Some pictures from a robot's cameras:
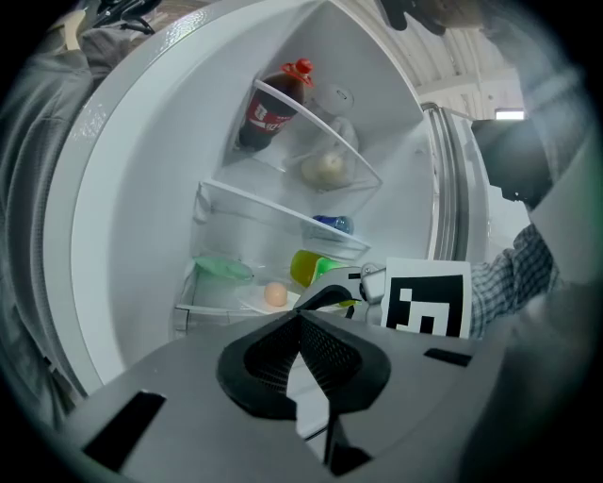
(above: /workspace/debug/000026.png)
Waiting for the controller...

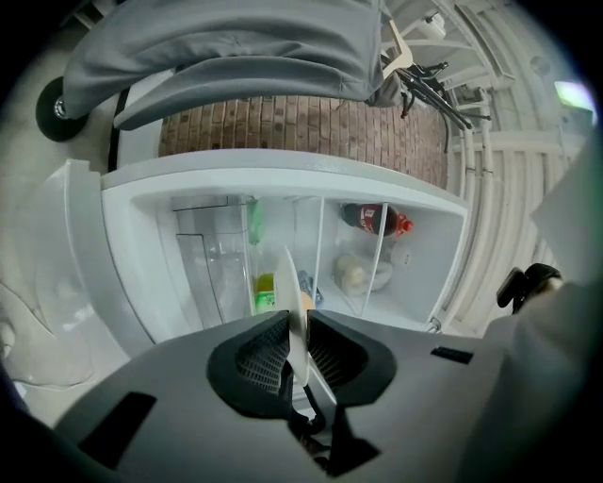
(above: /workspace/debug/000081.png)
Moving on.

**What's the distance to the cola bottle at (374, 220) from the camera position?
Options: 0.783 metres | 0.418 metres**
0.418 metres

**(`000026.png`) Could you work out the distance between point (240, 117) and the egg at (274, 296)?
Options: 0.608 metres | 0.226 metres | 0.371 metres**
0.371 metres

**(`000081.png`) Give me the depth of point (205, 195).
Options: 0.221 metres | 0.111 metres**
0.221 metres

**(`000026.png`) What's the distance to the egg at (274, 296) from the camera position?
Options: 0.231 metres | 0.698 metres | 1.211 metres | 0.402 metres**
0.231 metres

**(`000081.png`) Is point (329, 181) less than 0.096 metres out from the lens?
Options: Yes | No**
No

